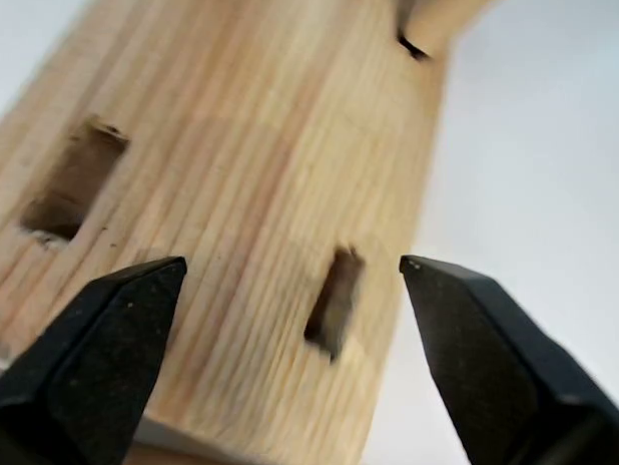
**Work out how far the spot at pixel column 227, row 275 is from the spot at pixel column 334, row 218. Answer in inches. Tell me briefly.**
Best guess: 2 inches.

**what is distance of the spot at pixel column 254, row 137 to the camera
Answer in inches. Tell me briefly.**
Estimated at 5 inches.

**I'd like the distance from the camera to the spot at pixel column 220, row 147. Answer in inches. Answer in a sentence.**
Its depth is about 5 inches.

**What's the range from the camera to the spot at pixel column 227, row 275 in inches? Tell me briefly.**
About 4 inches from the camera.

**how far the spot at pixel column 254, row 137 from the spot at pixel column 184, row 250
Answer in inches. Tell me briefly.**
Estimated: 2 inches.

